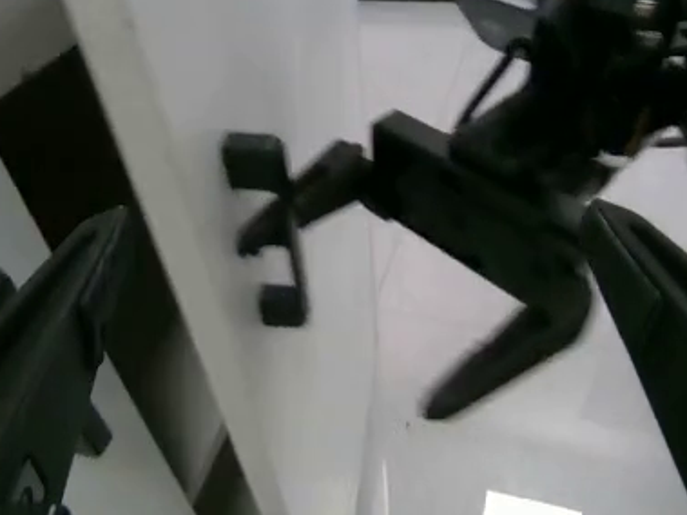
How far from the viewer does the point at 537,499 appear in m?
0.760

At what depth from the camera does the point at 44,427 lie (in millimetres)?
82

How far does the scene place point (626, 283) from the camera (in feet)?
0.368

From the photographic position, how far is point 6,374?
0.269ft

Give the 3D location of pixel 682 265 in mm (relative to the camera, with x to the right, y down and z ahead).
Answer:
(59, 1, 105)

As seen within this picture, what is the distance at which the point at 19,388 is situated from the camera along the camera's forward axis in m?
0.078

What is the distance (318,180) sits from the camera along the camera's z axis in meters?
0.260

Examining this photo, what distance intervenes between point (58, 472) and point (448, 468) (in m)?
0.765

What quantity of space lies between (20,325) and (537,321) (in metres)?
0.201

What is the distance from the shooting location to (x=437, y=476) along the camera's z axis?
0.779m

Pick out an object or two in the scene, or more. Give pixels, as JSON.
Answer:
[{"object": "cabinet door", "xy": [194, 236]}]

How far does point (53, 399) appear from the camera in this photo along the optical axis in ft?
0.280

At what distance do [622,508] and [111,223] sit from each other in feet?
2.684

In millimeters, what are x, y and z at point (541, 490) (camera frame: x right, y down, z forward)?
(253, 301, 768)
